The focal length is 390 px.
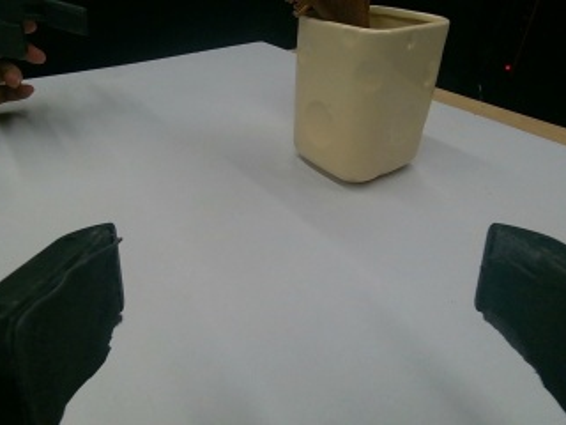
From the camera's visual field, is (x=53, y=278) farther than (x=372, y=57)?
No

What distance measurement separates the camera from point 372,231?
25.0 cm

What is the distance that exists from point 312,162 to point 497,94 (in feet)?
6.493

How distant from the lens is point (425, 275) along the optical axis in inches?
8.61

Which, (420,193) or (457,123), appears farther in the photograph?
(457,123)

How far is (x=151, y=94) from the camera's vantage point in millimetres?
448

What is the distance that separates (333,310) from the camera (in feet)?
0.648

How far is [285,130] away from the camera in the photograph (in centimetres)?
37.4

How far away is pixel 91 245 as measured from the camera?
0.249ft

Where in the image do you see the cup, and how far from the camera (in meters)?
(365,87), 0.245 meters

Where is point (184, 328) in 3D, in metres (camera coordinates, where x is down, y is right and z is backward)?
(0.057, -0.048, -0.187)

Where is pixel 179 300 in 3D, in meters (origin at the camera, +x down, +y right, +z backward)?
(0.046, -0.055, -0.201)

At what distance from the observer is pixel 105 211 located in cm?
26.3

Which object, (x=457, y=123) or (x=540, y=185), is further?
(x=457, y=123)

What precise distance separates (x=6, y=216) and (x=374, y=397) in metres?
0.258

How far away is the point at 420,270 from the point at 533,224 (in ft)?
0.326

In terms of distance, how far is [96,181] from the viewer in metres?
0.293

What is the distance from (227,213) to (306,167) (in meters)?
0.087
